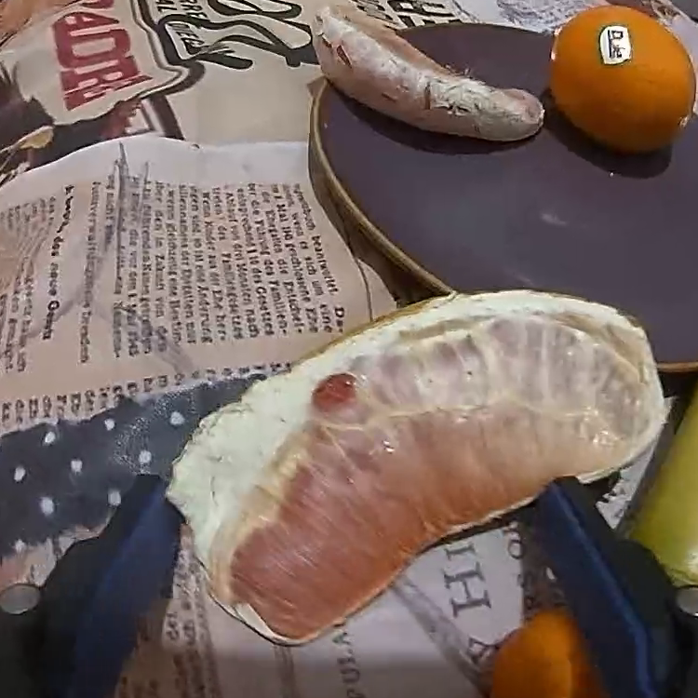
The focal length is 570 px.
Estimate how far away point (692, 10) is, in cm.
175.0
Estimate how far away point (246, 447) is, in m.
0.115
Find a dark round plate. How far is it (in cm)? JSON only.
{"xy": [662, 236], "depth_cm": 19.6}
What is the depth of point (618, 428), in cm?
12.0
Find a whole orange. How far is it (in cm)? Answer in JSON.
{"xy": [620, 73], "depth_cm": 18.9}
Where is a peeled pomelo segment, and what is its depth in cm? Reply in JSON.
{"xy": [439, 417], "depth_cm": 11.6}
